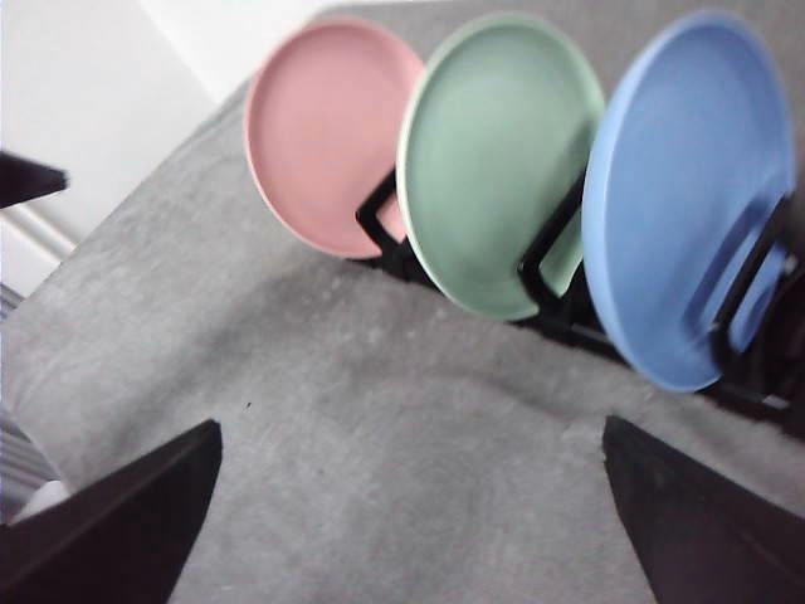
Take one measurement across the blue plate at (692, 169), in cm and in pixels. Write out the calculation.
Actual span: about 18.6 cm
Edge pixels: (620, 351), (748, 28)
Span in pixels = sqrt((748 - 620)^2 + (351 - 28)^2) = 347 px
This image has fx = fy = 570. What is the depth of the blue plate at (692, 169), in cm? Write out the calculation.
Depth = focal length * actual span / span in pixels = 570 * 18.6 / 347 = 30.6 cm
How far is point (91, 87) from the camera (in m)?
1.36
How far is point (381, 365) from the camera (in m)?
0.47
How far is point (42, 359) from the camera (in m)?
0.68
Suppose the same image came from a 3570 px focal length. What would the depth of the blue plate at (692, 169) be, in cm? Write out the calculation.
Depth = focal length * actual span / span in pixels = 3570 * 18.6 / 347 = 191.4 cm
